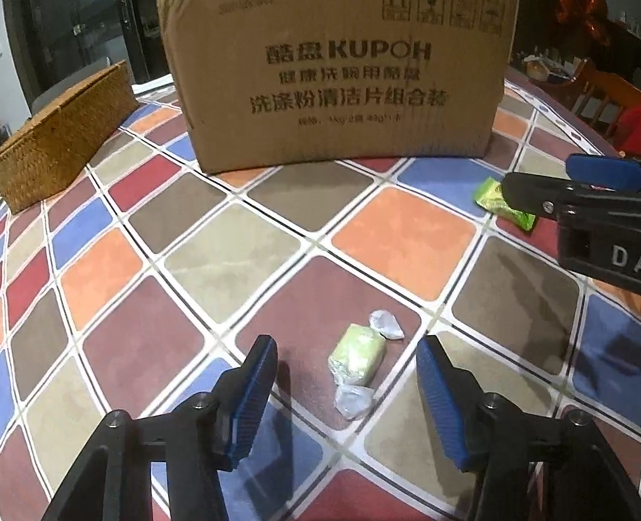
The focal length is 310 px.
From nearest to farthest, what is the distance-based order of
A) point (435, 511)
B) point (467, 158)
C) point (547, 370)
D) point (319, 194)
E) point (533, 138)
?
point (435, 511)
point (547, 370)
point (319, 194)
point (467, 158)
point (533, 138)

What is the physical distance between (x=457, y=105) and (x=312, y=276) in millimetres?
158

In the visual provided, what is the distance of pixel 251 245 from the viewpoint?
18.0cm

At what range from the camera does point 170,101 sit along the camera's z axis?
1.333 ft

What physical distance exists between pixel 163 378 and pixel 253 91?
0.580 ft

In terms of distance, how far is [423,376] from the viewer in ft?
0.354

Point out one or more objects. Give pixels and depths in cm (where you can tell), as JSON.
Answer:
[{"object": "clear twisted wrapper", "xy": [356, 359]}, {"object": "woven basket", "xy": [60, 136]}, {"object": "tall cardboard box", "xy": [337, 71], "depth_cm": 17.0}, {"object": "packet", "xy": [490, 199], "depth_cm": 18.0}]

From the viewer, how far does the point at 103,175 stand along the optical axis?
272 millimetres

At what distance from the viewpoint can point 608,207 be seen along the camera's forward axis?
0.210ft

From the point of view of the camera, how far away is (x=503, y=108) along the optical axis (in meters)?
0.301

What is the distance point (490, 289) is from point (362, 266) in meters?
0.071

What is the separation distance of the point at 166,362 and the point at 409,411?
11.6 centimetres

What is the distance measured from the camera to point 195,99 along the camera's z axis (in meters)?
0.178

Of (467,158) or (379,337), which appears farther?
(467,158)

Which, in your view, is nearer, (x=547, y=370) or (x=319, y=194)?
(x=547, y=370)

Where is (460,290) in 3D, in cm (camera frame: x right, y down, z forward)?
(7.2, 1.5, 14.7)

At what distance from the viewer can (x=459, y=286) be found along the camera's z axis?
149 mm

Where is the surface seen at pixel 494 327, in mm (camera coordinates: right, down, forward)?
(84, 33, 132)
